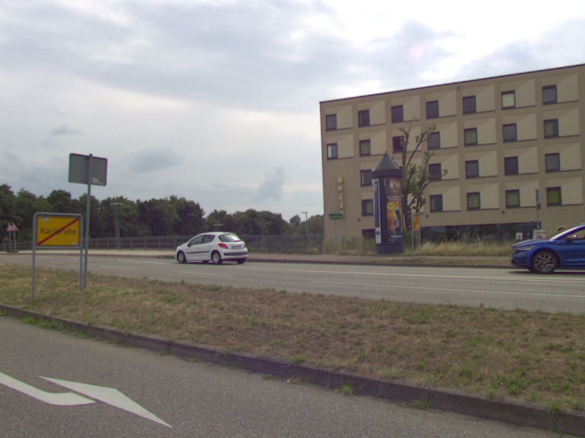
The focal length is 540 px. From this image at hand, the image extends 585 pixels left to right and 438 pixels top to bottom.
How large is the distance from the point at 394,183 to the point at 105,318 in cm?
2244

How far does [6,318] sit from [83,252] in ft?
6.58

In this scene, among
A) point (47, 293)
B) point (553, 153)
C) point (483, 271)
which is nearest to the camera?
point (47, 293)

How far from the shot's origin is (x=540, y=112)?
4646 centimetres

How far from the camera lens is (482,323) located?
6697mm

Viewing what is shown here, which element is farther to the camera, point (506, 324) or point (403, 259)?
point (403, 259)

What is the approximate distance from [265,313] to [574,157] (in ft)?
146

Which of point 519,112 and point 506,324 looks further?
point 519,112

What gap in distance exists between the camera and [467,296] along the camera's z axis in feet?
35.0

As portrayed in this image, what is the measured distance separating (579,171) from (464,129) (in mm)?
9647

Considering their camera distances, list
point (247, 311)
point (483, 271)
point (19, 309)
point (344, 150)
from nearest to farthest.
1. point (247, 311)
2. point (19, 309)
3. point (483, 271)
4. point (344, 150)

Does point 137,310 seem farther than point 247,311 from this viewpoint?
Yes

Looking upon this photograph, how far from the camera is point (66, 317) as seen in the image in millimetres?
8973

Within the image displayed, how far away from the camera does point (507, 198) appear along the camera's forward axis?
47.5m

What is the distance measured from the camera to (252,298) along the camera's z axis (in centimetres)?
941

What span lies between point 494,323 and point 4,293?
10716 millimetres

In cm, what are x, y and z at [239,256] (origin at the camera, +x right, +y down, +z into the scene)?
(-232, 158, 2365)

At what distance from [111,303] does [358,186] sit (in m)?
43.2

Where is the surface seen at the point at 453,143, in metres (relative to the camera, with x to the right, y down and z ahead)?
(14.15, -6.41, 48.87)

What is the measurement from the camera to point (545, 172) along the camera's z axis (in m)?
46.2

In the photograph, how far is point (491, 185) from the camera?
4771cm

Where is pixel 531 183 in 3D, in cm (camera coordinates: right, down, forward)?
(1993, -292, 4656)

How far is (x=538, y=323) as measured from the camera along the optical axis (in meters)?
6.43
